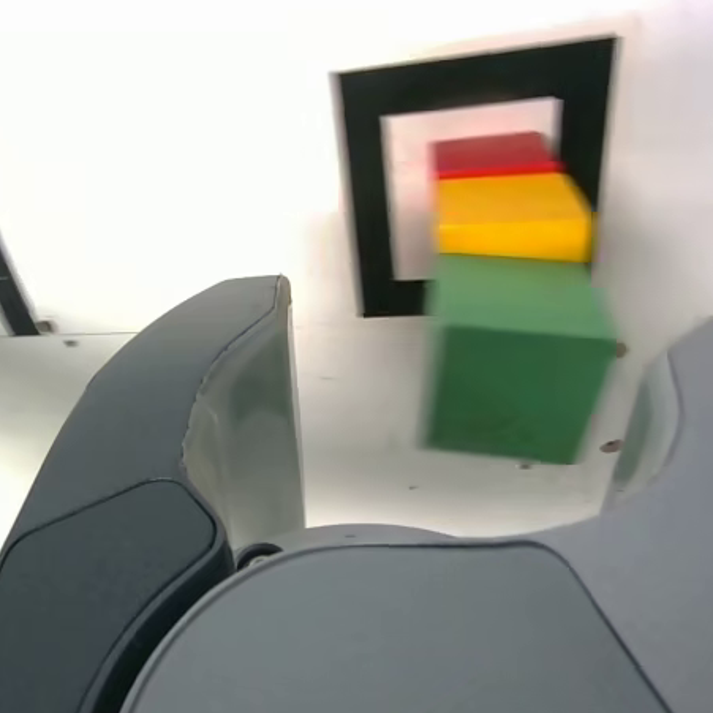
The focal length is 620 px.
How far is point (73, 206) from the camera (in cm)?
28.0
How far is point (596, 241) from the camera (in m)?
0.243
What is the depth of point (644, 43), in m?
0.204
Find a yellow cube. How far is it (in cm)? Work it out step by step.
Pixel: (506, 215)
Edge pixels: (437, 217), (590, 217)
Size in pixels = 590 - 437 = 153 px
True size: about 4.0 cm
Depth = focal length * true size / size in pixels = 620 * 4.0 / 153 = 16.2 cm
